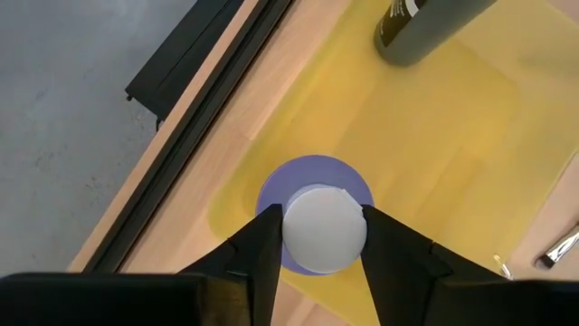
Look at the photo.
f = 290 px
Relative to the grey bottle, the white cap @ <324, 222> is on the left in the image.
Compared with the white cap @ <324, 222>, the grey bottle is, in distance from the camera, farther.
The grey bottle is the target; the vertical direction the white cap @ <324, 222> needs to travel in the image is up.
